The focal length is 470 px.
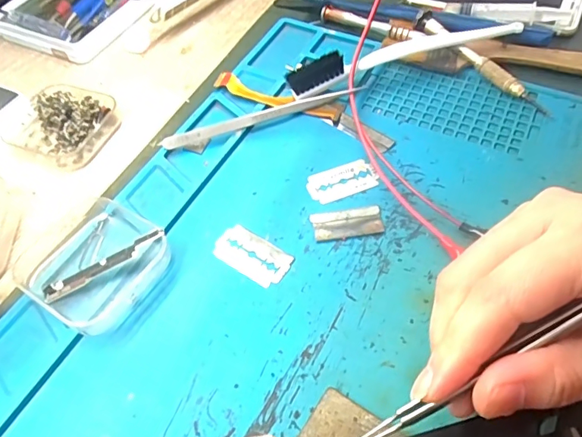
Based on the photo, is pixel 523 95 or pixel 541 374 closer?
pixel 541 374

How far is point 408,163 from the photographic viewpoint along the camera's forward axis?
283 millimetres

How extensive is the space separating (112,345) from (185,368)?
3.9cm

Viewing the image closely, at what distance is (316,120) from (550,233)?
0.17m

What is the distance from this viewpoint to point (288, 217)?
26.4 cm

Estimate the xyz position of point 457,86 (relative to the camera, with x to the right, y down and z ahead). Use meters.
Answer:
(0.115, -0.091, 0.321)

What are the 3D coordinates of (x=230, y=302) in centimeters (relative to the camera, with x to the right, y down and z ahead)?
(-3.1, 4.3, 23.6)

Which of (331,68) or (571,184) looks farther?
(331,68)

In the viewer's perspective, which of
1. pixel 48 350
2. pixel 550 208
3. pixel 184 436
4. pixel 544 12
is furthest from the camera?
pixel 544 12

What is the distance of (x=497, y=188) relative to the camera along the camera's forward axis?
26.8 cm

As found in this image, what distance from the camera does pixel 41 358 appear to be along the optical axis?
0.22 meters

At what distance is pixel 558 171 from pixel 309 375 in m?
0.19

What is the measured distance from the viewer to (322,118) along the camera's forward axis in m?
0.31

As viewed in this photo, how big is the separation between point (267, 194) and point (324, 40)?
15.4 centimetres

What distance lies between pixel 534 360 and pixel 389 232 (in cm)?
11.0

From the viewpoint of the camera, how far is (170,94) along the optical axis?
1.105 feet

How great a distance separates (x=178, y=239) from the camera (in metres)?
0.26

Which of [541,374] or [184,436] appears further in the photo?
[184,436]

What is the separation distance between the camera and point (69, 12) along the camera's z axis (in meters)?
0.40

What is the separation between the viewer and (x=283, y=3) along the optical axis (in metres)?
0.39

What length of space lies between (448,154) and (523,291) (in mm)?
145

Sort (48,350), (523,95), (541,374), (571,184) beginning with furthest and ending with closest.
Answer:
(523,95) > (571,184) > (48,350) > (541,374)

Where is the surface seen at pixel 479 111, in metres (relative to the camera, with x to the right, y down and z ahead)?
(0.124, -0.071, 0.306)
